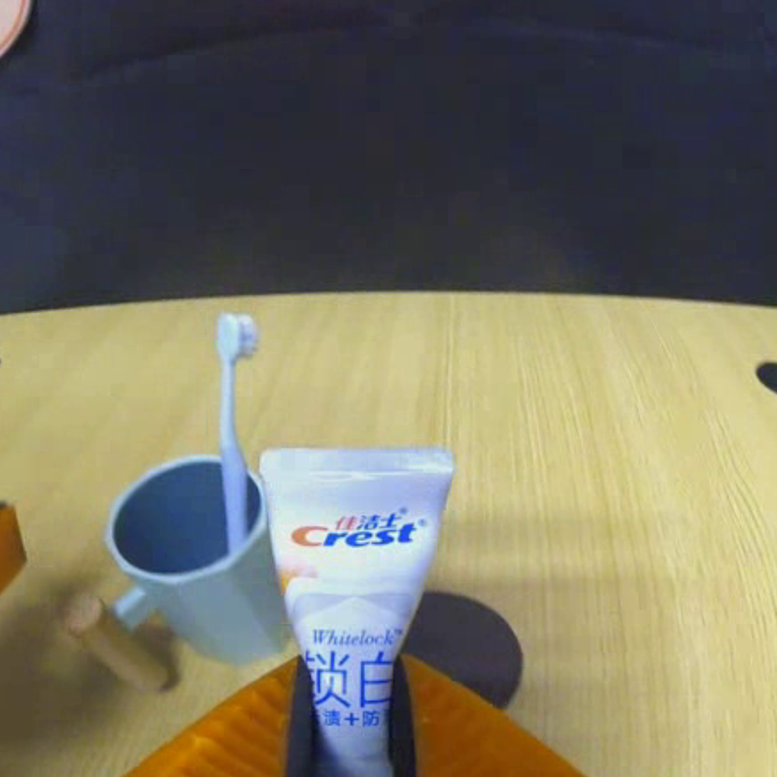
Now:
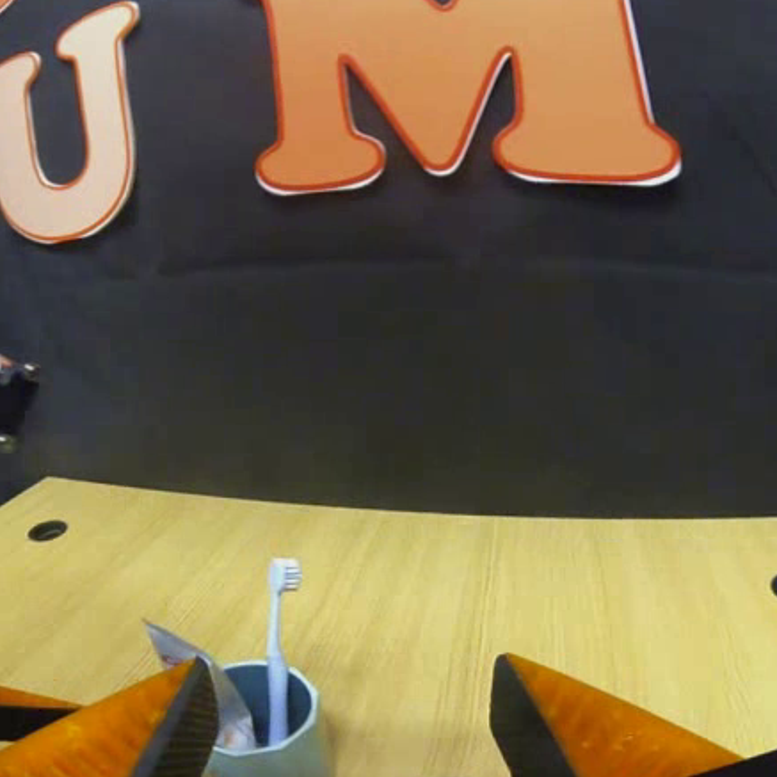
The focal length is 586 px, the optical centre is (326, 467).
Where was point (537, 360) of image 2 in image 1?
[484, 126]
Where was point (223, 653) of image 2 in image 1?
[169, 455]
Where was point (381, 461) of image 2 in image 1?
[325, 242]
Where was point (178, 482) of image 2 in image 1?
[115, 294]
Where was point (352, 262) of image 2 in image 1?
[274, 40]
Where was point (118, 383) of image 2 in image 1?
[39, 202]
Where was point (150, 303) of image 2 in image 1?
[62, 114]
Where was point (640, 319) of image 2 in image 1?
[594, 87]
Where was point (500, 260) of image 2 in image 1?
[436, 28]
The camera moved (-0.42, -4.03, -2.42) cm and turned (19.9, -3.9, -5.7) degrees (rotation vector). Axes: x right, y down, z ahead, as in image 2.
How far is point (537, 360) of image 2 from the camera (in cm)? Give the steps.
Match in image 1: (484, 126)
Lens distortion: too large to triangulate
Depth by eye ~ 47.0 cm
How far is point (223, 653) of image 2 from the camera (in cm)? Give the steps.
Match in image 1: (169, 455)
Lens distortion: too large to triangulate
Depth by eye ~ 42.0 cm
